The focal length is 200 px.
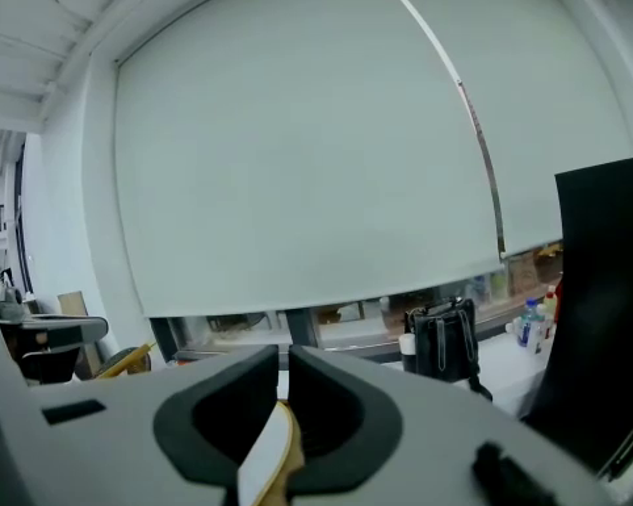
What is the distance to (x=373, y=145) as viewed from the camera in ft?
2.103

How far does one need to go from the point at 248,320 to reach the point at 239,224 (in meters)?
1.015

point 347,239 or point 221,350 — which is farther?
point 221,350

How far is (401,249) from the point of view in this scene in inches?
26.71

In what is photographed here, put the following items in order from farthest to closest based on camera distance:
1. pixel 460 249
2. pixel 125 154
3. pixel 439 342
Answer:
pixel 125 154
pixel 460 249
pixel 439 342

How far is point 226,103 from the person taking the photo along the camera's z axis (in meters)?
0.663

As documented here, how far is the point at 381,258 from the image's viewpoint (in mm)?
689

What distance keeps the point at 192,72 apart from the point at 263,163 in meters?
0.687

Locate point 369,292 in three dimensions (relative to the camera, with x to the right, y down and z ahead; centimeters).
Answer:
(19.2, 14.1, 70.8)

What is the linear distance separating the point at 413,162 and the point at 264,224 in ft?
1.890

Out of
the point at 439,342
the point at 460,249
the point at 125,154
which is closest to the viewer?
the point at 439,342

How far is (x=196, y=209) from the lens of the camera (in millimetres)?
740

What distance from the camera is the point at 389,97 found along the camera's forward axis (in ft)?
1.997

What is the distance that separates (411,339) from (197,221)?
0.977 metres

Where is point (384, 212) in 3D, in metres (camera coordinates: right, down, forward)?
(0.233, -0.138, 0.669)

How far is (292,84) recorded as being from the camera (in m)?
0.632

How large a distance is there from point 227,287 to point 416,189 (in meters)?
0.812

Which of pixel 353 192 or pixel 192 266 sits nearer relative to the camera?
pixel 353 192

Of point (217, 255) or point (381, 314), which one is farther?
point (381, 314)

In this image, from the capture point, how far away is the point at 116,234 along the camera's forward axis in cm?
78.1

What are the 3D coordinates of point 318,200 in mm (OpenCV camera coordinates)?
(9, -184, 685)

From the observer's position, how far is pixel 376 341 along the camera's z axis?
96.0cm

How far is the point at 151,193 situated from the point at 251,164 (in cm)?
57.5
